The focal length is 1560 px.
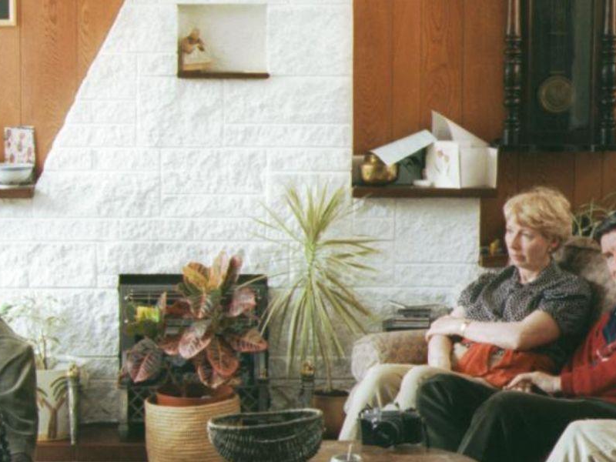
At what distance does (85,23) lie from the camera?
5.17m

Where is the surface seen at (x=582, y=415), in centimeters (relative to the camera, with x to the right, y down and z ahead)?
(67, 45, 384)

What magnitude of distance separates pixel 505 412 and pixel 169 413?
1.32 m

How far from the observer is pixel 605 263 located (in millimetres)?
4309

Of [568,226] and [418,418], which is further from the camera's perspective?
[568,226]

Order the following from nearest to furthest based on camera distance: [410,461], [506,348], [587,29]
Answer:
[410,461] → [506,348] → [587,29]

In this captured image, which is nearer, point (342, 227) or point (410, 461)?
point (410, 461)

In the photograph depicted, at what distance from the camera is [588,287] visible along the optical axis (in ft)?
14.0

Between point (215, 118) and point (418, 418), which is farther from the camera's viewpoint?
point (215, 118)

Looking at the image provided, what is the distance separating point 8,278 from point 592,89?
6.66ft

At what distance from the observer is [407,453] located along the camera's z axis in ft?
11.1

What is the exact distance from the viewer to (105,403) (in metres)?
5.35

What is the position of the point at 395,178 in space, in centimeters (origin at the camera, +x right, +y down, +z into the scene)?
(29, -18, 522)

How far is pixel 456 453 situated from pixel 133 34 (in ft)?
6.66

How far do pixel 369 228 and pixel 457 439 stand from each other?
1.32m

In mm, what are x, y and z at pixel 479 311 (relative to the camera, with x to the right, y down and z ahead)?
(488, 229, 4463)

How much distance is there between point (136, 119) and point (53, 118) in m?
0.28

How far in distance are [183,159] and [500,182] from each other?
3.52 ft

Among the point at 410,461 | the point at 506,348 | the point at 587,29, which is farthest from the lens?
the point at 587,29

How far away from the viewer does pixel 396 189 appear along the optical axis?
5.14 meters

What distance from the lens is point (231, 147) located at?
5203 mm

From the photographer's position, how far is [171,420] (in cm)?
478

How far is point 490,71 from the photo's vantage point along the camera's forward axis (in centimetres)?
522
